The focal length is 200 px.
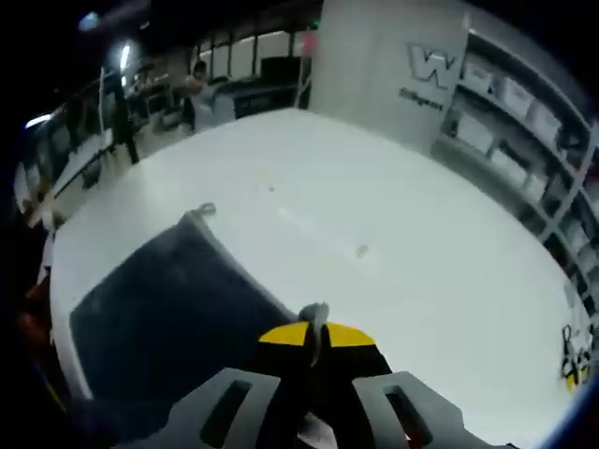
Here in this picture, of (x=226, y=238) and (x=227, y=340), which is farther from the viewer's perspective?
(x=226, y=238)

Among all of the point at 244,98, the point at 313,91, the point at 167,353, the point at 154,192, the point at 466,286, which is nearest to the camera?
the point at 167,353

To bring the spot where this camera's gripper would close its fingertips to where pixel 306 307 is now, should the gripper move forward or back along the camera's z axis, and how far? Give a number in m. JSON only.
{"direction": "forward", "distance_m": 0.068}

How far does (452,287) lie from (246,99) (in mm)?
2265

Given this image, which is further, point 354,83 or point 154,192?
point 354,83

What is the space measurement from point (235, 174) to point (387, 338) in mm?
411

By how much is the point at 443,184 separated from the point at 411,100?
1.94 metres

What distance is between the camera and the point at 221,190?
356mm

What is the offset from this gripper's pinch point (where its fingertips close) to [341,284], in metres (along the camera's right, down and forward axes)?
(0.026, 0.009, 0.121)

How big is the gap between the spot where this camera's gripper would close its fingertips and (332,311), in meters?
0.10

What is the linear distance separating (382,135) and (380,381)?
2557 mm

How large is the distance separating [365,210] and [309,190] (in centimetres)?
11.2

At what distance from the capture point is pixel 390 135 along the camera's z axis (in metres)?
2.06

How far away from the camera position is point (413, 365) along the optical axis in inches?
7.01

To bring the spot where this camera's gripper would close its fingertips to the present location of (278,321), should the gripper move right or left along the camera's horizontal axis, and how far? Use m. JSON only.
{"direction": "left", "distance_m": 0.046}

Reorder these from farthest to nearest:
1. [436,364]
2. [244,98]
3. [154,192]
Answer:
[244,98] → [154,192] → [436,364]

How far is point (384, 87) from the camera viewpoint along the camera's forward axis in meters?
1.72

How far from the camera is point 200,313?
17.8cm

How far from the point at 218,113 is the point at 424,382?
8.134 ft

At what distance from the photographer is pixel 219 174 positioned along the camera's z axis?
1.293 feet

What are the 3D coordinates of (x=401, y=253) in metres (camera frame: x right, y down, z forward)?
(0.141, 0.030, 0.294)

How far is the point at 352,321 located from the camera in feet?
0.71

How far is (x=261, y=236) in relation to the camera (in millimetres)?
289

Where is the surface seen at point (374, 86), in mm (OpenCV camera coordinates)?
(731, -1727, 1767)

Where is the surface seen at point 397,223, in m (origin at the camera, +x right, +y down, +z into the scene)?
(0.156, -0.021, 0.341)

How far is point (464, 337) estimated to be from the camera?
19.7cm

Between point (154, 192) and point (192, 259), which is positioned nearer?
point (192, 259)
